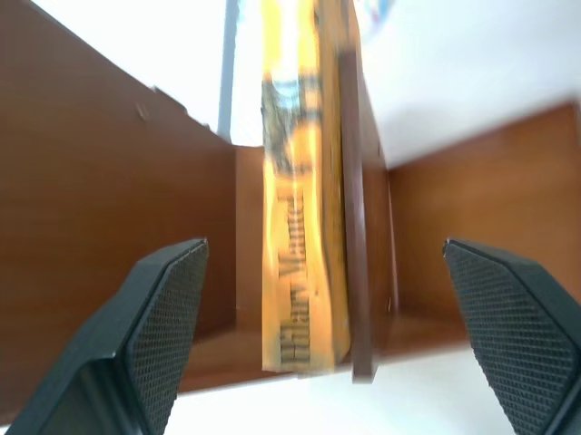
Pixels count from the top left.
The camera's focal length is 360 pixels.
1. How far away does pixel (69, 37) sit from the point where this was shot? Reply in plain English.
The camera is 17.5 cm from pixel (69, 37).
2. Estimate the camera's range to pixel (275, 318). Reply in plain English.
Close to 11.4 cm.
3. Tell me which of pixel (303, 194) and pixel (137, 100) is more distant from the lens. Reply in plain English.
Pixel (137, 100) is the more distant one.
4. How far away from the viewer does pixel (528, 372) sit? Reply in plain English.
About 7.3 cm from the camera.
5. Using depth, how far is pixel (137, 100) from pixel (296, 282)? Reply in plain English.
Estimated: 16.8 cm.
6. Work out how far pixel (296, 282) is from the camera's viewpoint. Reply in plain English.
Depth: 12.1 cm.
